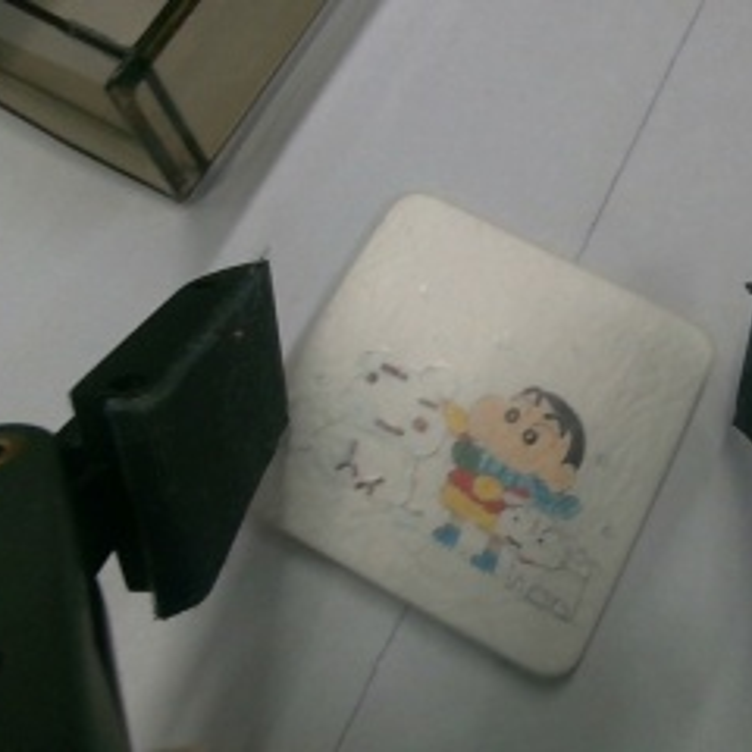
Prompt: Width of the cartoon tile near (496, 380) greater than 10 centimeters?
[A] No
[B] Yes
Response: [A]

